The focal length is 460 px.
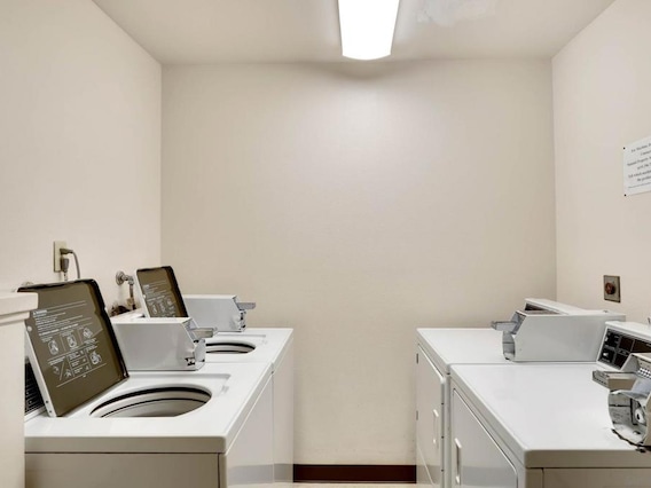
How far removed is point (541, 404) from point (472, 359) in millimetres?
533

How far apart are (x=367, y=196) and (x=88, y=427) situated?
6.15 ft

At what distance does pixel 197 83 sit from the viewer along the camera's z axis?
8.97 ft

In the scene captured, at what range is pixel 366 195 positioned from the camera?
2.67m

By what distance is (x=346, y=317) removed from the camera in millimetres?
2685

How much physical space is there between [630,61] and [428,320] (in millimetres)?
1583

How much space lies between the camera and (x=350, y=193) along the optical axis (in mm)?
2678

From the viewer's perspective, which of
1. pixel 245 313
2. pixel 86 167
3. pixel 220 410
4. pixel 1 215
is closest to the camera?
pixel 220 410

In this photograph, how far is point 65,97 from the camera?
1846mm

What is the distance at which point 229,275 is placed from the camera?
2.72m

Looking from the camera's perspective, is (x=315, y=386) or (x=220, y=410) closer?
(x=220, y=410)

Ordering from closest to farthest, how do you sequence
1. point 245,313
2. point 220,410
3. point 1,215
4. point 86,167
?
1. point 220,410
2. point 1,215
3. point 86,167
4. point 245,313

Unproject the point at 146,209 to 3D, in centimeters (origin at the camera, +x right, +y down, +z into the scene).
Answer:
(-99, -19, 257)

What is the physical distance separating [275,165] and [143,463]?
1883mm

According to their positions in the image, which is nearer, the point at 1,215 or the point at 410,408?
the point at 1,215

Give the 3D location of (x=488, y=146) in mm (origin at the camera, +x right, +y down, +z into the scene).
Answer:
(947, -568, 2638)

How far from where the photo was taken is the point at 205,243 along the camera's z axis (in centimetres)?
273

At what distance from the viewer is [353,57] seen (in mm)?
2518

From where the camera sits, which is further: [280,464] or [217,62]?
[217,62]

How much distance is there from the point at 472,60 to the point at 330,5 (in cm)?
102

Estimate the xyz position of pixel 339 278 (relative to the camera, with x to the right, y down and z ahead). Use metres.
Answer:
(0.09, 0.20, 2.69)

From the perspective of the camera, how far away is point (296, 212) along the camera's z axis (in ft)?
8.86

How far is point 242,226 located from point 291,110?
735 millimetres
